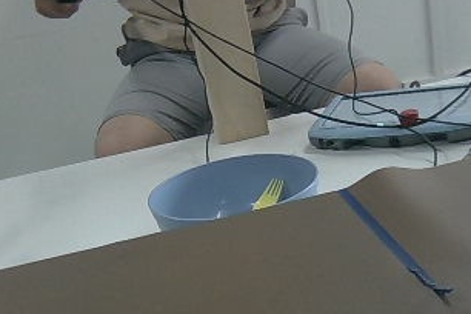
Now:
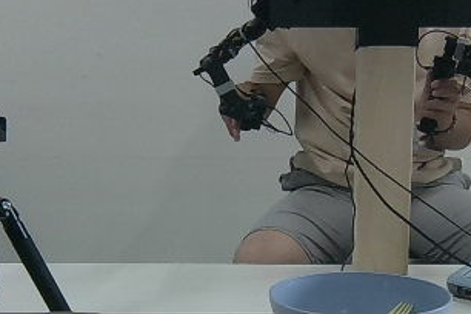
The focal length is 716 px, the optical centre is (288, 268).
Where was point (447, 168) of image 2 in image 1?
[281, 7]
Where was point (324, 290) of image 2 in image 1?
[198, 186]
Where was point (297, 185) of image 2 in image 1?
[137, 57]
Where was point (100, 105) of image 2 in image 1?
out of view
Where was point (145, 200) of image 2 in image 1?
out of view
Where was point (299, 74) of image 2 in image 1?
out of view
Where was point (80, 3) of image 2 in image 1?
out of view
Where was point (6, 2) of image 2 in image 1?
out of view
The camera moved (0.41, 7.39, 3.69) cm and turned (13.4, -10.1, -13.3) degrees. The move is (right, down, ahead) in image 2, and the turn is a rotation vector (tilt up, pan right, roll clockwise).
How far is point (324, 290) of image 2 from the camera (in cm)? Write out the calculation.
In image 1: (198, 186)
Lens distortion: small
With the camera's turn undone = (198, 186) rotated by (-13.4, 10.1, 13.3) degrees = (326, 349)
Shift in y = 349 - 290 = 59 px
Pixels from centre = 349 - 268 = 81 px
Depth = (focal length * move down - pixels from centre * move ahead) / shift = (716 * 7.39 - 81 * 3.69) / 59 = (5291.24 - 298.89) / 59 = 4992.35 / 59 = 84.6 cm
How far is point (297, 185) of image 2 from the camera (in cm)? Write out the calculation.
In image 1: (137, 57)
Lens distortion: small
With the camera's turn undone = (137, 57) rotated by (-13.4, 10.1, 13.3) degrees = (299, 218)
Shift in y = 218 - 185 = 33 px
Pixels from centre = 218 - 268 = -50 px
Depth = (focal length * move down - pixels from centre * move ahead) / shift = (716 * 7.39 - (-50) * 3.69) / 33 = (5291.24 - (-184.5)) / 33 = 5475.74 / 33 = 165.9 cm
